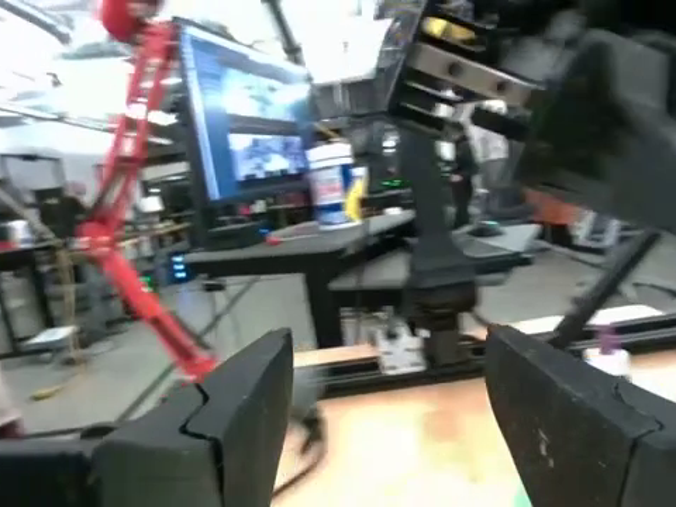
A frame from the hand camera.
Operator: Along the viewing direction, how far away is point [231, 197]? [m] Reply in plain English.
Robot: In this image, the depth of point [231, 197] is roughly 1.12 m.
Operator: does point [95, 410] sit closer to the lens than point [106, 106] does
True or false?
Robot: True.
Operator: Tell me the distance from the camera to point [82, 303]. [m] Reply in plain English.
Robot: From where the picture was taken, point [82, 303] is about 4.38 m away.
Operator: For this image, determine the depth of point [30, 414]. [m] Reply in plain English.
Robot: The estimated depth of point [30, 414] from the camera is 2.77 m.
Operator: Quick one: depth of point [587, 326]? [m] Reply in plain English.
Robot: The distance between the camera and point [587, 326] comes out to 0.56 m.
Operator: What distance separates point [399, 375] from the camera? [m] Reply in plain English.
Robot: The depth of point [399, 375] is 0.57 m.
